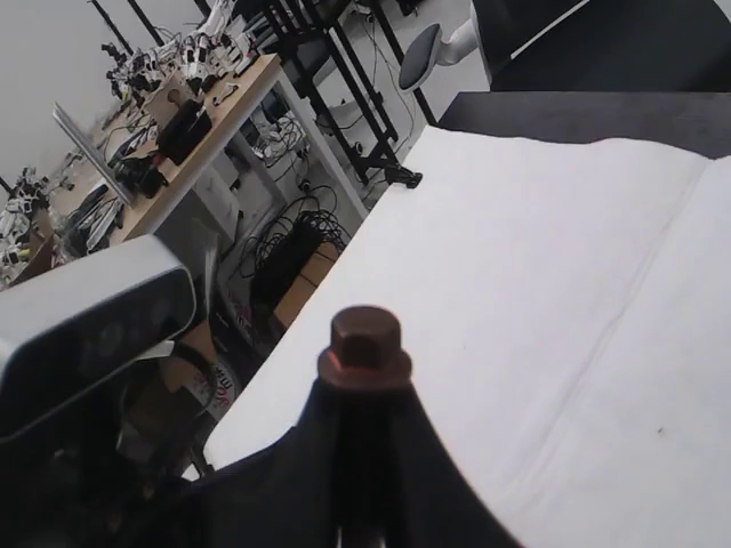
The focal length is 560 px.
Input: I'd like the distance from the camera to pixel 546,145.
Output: 638 millimetres
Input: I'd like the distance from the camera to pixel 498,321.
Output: 516 millimetres
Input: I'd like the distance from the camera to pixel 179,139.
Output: 1423 millimetres
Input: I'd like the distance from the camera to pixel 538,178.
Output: 611 millimetres
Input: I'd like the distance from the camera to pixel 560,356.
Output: 456 millimetres
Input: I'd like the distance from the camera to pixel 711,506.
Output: 330 millimetres
